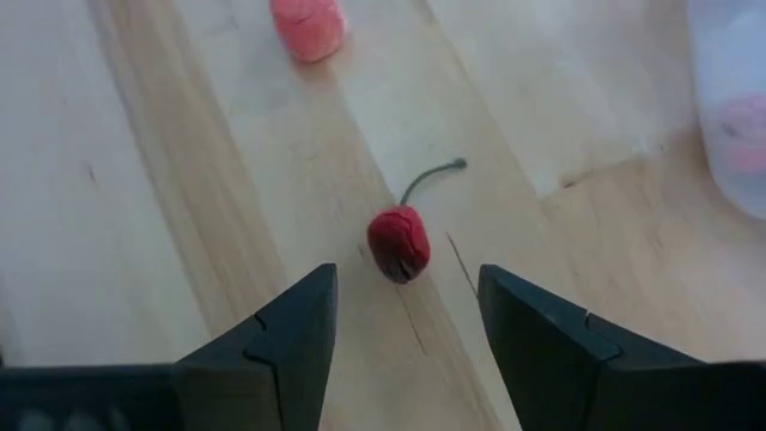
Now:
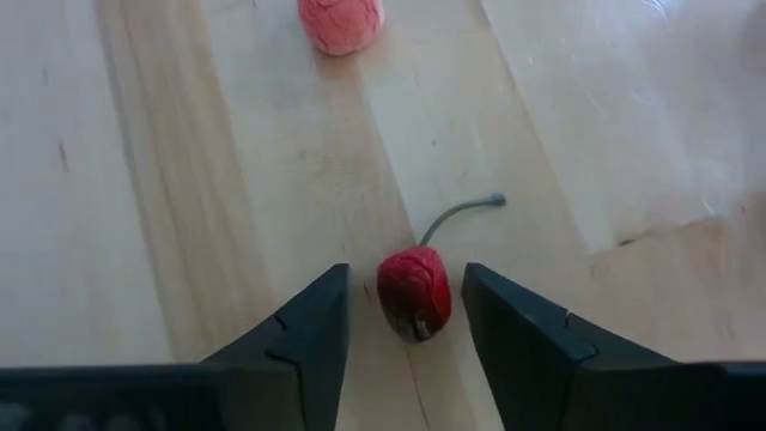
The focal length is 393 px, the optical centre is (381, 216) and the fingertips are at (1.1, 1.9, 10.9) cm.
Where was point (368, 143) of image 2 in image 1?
[347, 130]
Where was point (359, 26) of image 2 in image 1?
[327, 35]
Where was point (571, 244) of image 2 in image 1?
[524, 193]
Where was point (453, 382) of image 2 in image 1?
[437, 306]
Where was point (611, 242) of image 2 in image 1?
[557, 186]
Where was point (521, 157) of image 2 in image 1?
[475, 126]
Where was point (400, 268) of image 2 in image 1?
[385, 223]
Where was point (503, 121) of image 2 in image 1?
[456, 100]
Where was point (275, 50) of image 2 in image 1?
[260, 63]
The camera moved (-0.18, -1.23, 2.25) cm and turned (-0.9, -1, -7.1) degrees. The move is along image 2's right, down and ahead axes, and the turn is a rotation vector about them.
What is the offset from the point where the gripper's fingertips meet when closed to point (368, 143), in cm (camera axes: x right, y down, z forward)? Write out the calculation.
In image 1: (347, 130)
Lens distortion: small
Corrected for the turn = (347, 130) rotated by (0.9, 1, 7.1) degrees = (365, 120)
Disparity in y = 120 - 143 = -23 px
Pixels from centre = 120 - 216 = -96 px
Depth = (focal length * move down - pixels from centre * move ahead) / disparity = (393 * (-1.23) - (-96) * 2.25) / (-23) = (-483.39 - (-216)) / (-23) = -267.39 / (-23) = 11.6 cm
Right of the camera = (x - centre x) * depth / focal length = (368 - 381) * 11.6 / 393 = -0.4 cm
Down from the camera = (y - centre y) * depth / focal length = (143 - 216) * 11.6 / 393 = -2.2 cm
Offset = (right, down, depth) - fingertips = (-0.4, -2.2, 11.6) - (1.1, 1.9, 10.9) = (-1.5, -4.1, 0.7) cm
Would the fingertips close on that exact spot? no
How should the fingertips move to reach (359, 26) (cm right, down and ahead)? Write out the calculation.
In image 1: (327, 35)
Lens distortion: small
Corrected for the turn = (327, 35) rotated by (0.9, 1, 7.1) degrees = (357, 23)
Disparity in y = 23 - 26 = -3 px, too small to triangulate
Estimated depth ≈ 11.3 cm
Right of the camera = (x - centre x) * depth / focal length = (359 - 381) * 11.3 / 393 = -0.6 cm
Down from the camera = (y - centre y) * depth / focal length = (26 - 216) * 11.3 / 393 = -5.5 cm
Offset = (right, down, depth) - fingertips = (-0.6, -5.5, 11.3) - (1.1, 1.9, 10.9) = (-1.7, -7.4, 0.4) cm
Would the fingertips close on that exact spot? no
